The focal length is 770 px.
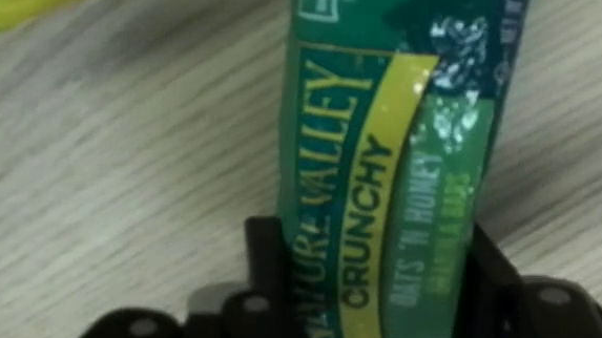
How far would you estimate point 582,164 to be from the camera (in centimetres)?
18.0

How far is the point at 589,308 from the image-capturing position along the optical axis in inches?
5.06

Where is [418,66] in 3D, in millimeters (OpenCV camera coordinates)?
(20, -17, 134)

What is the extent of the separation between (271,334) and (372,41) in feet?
0.170

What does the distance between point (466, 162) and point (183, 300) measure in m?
0.080

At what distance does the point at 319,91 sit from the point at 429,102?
0.061 ft

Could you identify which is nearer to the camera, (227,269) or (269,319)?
(269,319)

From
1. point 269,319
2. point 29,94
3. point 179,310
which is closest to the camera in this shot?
point 269,319

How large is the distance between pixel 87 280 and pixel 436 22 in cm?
10.2

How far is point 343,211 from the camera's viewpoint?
5.63 inches

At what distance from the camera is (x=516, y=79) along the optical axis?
0.563ft

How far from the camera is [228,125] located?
17.0 centimetres

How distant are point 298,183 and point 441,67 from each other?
1.26 inches

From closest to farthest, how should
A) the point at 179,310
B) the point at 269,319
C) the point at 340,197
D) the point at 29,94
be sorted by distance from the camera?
the point at 269,319, the point at 340,197, the point at 29,94, the point at 179,310

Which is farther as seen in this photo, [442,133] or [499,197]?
[499,197]

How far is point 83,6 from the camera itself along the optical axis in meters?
0.159

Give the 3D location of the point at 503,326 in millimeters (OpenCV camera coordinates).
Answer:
(34, 27, 135)

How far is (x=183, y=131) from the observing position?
169 millimetres

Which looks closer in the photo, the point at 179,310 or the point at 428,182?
the point at 428,182

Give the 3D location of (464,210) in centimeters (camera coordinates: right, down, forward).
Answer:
(2.9, 0.8, 14.4)

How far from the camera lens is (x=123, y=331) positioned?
0.377ft

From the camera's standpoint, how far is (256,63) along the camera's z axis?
165mm

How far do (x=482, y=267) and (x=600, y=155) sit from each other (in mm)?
53
